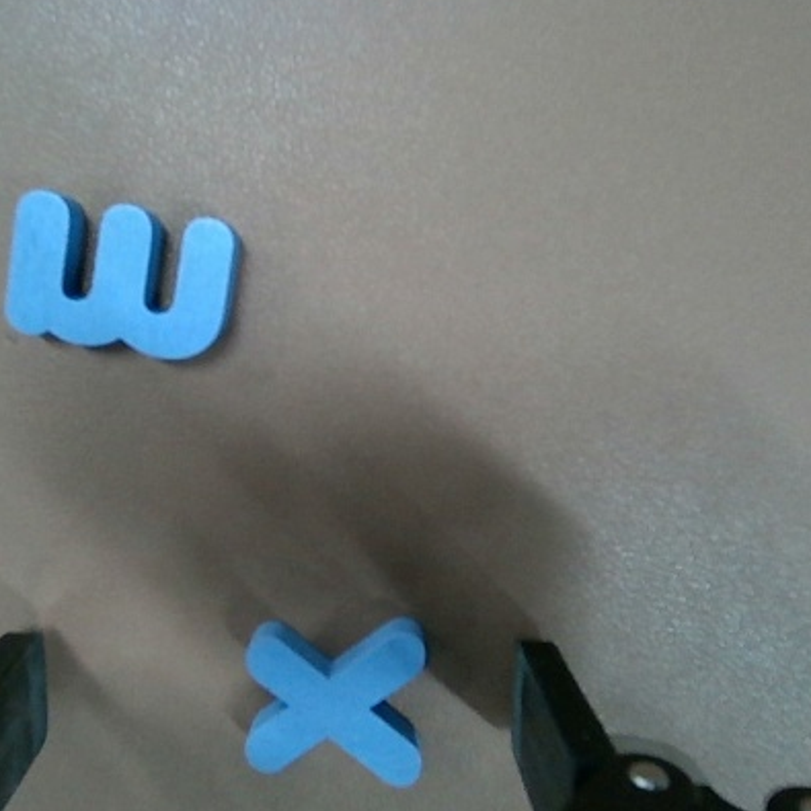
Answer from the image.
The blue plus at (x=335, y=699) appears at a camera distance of 141mm.
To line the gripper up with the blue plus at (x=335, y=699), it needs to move 11mm right.
